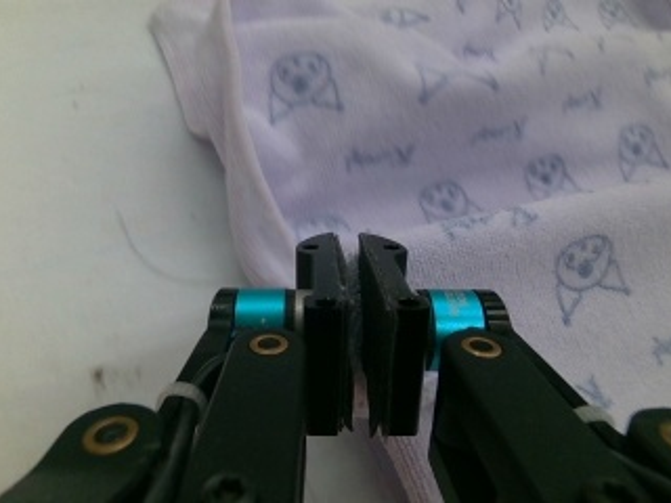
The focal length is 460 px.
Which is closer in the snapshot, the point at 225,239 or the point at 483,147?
the point at 225,239

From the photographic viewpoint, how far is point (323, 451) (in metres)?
0.119

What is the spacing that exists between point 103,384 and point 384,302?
0.081 m

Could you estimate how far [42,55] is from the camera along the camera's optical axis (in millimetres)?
182

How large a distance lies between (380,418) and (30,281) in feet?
0.353

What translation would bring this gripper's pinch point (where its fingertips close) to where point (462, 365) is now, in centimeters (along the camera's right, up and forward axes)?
(1.8, -1.0, -4.4)

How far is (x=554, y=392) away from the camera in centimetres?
6.4

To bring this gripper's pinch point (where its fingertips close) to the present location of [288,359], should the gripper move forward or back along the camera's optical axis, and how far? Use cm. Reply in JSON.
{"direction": "back", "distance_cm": 4.6}

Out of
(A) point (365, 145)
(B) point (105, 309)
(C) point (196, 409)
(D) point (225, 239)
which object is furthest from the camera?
(A) point (365, 145)

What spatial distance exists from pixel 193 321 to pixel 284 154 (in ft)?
0.220

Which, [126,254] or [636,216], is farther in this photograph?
[636,216]

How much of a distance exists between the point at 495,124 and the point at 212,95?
11.5 cm

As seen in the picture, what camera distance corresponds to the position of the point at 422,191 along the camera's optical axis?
178 millimetres

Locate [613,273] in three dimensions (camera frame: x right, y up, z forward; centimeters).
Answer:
(10.1, -0.8, 17.3)

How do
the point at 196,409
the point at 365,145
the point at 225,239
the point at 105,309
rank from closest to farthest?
the point at 196,409 → the point at 105,309 → the point at 225,239 → the point at 365,145

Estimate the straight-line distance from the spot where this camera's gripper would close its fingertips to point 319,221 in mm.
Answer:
51

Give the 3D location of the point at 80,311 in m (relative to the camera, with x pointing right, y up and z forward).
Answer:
(-0.073, -0.017, 0.124)

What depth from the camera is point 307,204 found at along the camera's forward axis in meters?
0.161

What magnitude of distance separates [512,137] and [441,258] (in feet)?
0.253

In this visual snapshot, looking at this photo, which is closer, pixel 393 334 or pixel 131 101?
pixel 393 334

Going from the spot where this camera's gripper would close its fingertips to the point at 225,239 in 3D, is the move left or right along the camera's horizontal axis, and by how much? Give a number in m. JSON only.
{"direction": "left", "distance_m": 0.038}

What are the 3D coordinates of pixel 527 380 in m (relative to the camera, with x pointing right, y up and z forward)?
(0.027, -0.018, 0.067)

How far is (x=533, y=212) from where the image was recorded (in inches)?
6.70

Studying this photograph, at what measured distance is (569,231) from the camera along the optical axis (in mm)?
170

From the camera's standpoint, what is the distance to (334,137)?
170 mm

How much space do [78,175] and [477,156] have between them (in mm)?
151

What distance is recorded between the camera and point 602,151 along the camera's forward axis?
208 mm
